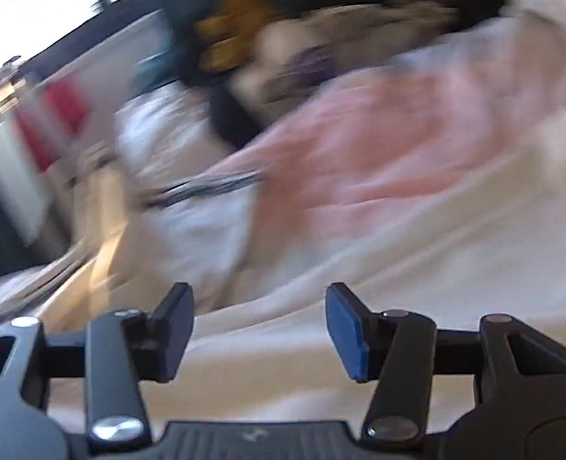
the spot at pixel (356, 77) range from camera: 24 in.
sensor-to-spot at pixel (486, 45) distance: 21 in.
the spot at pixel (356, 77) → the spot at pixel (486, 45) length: 7 in.
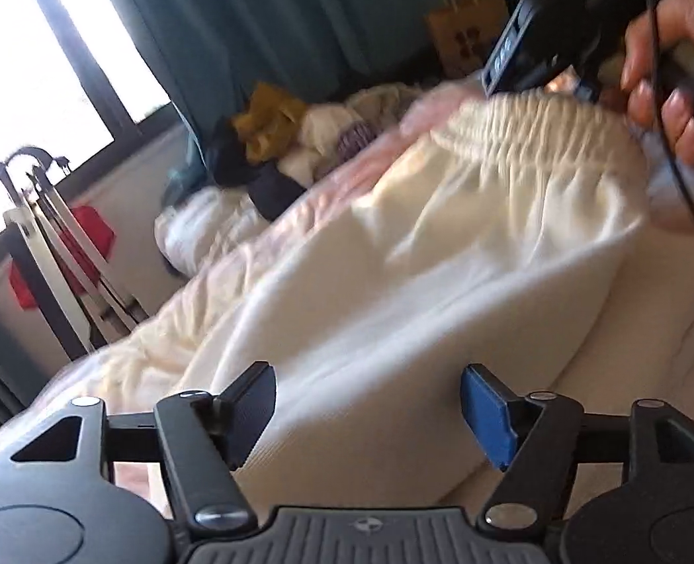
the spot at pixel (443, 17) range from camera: 63 in.
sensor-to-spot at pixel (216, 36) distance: 56 in.
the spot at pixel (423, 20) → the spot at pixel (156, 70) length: 43 in.
